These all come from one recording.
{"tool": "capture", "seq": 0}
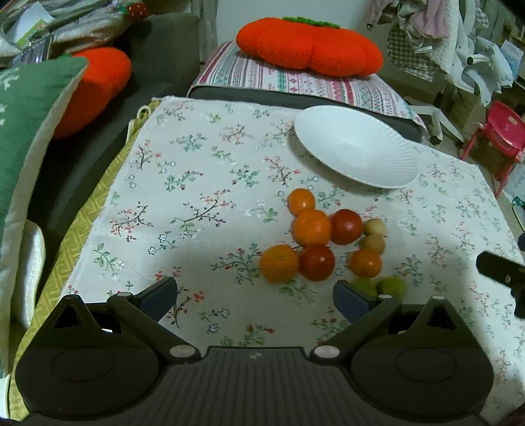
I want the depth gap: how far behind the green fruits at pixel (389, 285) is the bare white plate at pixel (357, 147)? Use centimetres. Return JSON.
{"estimate_cm": 16.9}
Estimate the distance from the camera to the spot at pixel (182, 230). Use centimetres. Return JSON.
{"estimate_cm": 26.8}
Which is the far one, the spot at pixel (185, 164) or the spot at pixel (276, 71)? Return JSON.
{"estimate": "spot at pixel (276, 71)"}
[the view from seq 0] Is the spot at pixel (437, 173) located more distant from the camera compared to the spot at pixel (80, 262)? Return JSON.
{"estimate": true}
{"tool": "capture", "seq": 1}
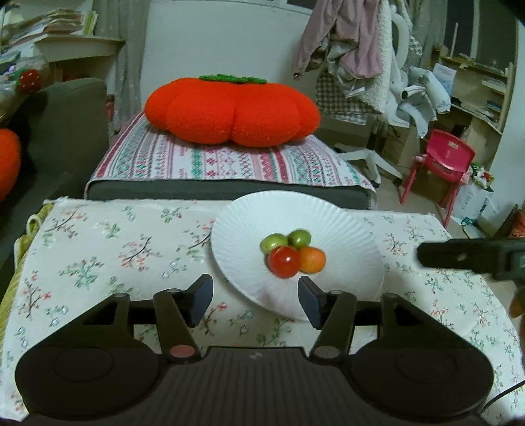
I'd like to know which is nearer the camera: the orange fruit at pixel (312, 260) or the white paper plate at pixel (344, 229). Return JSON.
{"estimate": "orange fruit"}
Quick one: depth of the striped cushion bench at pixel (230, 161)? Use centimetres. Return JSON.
{"estimate_cm": 41.5}
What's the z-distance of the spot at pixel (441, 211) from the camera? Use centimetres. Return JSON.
{"estimate_cm": 129.3}
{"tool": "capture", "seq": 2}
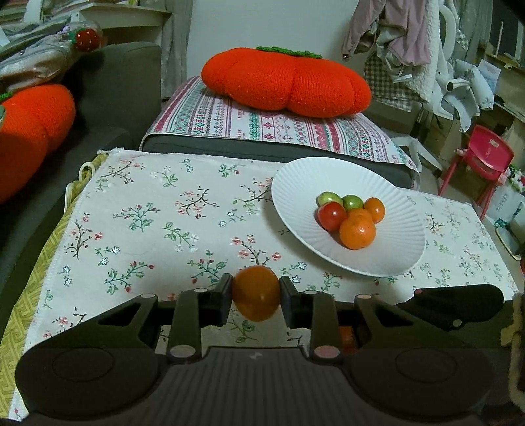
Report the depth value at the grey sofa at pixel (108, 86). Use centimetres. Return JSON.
{"estimate_cm": 35.5}
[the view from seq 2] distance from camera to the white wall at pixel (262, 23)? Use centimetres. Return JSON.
{"estimate_cm": 134.1}
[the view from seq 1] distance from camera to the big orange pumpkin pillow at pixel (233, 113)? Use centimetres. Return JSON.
{"estimate_cm": 37.5}
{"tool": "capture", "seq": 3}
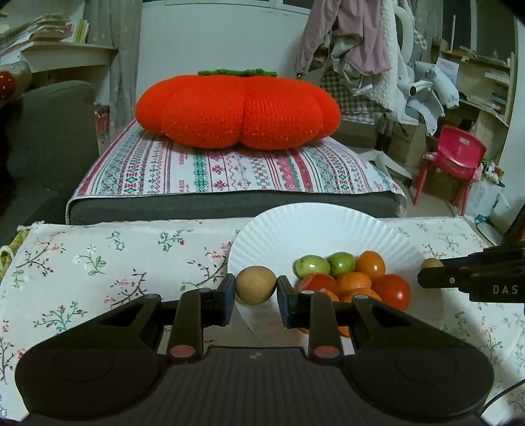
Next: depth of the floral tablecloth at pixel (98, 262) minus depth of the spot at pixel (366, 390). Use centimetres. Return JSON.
{"estimate_cm": 17.0}
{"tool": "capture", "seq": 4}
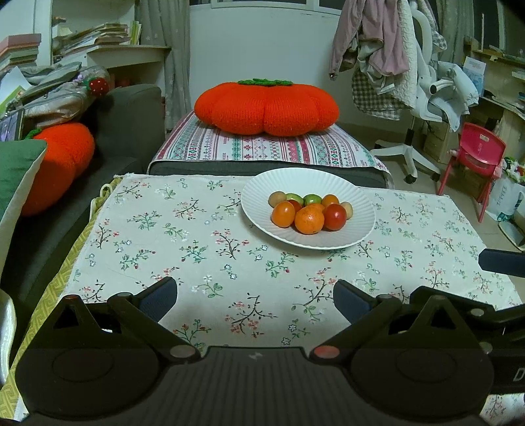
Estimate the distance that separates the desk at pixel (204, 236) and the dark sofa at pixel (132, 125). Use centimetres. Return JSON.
{"estimate_cm": 37.5}
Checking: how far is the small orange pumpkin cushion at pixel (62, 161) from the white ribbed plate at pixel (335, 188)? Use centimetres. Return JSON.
{"estimate_cm": 49.2}
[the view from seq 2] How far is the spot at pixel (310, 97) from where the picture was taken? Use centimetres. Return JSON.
{"estimate_cm": 37.3}
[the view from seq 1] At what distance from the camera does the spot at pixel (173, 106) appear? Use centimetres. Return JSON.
{"estimate_cm": 37.4}
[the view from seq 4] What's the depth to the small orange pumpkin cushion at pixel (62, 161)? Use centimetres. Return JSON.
{"estimate_cm": 31.4}
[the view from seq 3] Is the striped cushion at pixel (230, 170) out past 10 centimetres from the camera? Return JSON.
{"estimate": true}
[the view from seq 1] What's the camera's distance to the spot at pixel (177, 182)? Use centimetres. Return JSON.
{"estimate_cm": 37.7}
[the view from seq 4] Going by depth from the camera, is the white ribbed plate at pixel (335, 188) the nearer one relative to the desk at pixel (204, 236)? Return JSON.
{"estimate": false}
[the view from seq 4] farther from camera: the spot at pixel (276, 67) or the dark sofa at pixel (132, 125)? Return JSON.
{"estimate": "spot at pixel (276, 67)"}
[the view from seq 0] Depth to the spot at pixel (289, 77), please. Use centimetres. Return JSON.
{"estimate_cm": 45.7}
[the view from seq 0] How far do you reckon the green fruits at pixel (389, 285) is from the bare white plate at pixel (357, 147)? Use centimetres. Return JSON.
{"estimate_cm": 26.5}
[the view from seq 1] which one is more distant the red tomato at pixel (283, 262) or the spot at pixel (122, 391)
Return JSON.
{"estimate": "red tomato at pixel (283, 262)"}
